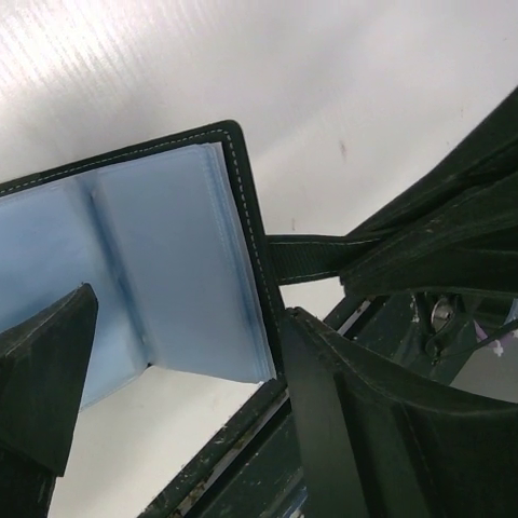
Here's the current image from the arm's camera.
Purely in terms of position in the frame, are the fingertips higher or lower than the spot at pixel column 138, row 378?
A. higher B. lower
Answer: A.
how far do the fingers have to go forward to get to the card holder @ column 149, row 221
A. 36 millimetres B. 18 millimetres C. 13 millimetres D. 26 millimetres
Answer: A.
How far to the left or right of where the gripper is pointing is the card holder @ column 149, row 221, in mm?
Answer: left: 15 millimetres
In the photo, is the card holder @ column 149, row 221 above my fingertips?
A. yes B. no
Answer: A.
